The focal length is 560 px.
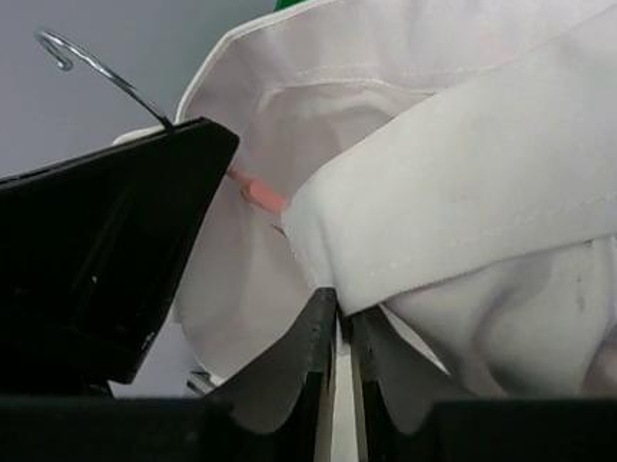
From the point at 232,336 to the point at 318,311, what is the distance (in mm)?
98

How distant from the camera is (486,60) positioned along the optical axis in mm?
144

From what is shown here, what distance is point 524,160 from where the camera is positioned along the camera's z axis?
0.116 m

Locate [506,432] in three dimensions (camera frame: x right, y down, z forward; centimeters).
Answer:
(1.2, 1.2, 3.3)

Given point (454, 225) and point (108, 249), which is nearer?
point (454, 225)

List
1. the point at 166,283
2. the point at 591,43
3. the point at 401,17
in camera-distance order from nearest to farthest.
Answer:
1. the point at 591,43
2. the point at 401,17
3. the point at 166,283

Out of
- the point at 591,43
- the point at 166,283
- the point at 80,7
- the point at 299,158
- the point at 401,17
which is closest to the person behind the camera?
the point at 591,43

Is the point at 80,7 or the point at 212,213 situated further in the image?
the point at 80,7

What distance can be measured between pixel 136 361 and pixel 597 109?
13.9 centimetres

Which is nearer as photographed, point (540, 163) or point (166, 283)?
point (540, 163)

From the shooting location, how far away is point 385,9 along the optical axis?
15.4cm

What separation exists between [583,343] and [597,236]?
23 millimetres

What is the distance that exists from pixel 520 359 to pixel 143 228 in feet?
0.382

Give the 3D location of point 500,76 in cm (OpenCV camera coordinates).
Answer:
(4.1, -3.3, 11.8)

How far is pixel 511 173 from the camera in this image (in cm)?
11.8

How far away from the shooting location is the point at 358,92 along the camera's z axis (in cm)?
18.2

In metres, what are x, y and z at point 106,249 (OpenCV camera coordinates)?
(-0.060, 0.005, 0.170)

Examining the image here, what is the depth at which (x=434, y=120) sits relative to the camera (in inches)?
4.99

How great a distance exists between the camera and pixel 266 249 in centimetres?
21.6

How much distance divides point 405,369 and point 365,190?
56mm

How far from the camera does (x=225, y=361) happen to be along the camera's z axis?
21.9cm

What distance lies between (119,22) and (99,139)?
13.3cm

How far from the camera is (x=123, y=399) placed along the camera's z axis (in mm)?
36
